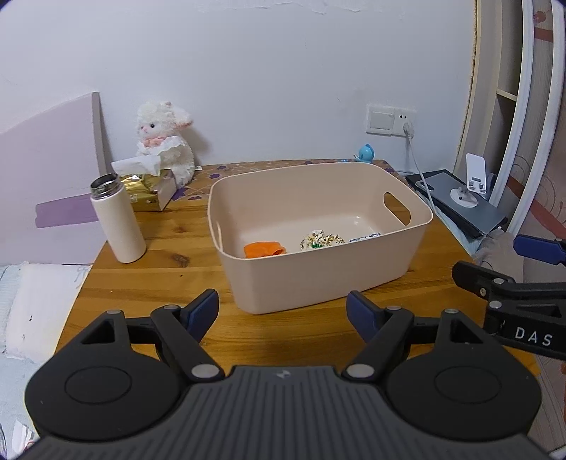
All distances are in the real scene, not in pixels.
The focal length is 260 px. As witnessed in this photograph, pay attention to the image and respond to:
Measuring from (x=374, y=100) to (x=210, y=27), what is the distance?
497mm

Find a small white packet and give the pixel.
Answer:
[364, 237]

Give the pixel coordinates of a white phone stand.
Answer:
[472,180]

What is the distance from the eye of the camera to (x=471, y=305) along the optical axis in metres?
0.331

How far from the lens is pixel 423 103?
67.7cm

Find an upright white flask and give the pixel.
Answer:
(117, 219)

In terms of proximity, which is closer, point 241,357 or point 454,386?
point 454,386

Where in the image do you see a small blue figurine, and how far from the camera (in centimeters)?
(366, 153), 68.9 centimeters

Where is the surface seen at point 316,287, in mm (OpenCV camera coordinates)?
(41, 69, 315)

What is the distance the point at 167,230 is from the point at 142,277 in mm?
128

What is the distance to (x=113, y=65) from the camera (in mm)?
507

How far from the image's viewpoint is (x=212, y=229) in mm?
302

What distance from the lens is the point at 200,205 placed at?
0.565 metres

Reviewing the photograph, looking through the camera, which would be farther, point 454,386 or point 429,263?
point 429,263

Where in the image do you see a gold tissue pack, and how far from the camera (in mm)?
(149,189), 530 mm

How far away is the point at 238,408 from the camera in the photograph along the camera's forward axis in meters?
0.047

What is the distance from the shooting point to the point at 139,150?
1.880ft

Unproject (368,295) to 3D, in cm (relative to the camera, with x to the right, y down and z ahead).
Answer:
(12.5, 9.5, 36.5)

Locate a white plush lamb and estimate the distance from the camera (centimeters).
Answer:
(166, 142), 56.8 centimeters

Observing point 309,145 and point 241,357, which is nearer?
point 241,357

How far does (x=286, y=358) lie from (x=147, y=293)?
23.6cm

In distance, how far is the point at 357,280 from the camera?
33.2cm

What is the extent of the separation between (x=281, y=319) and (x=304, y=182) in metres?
0.235
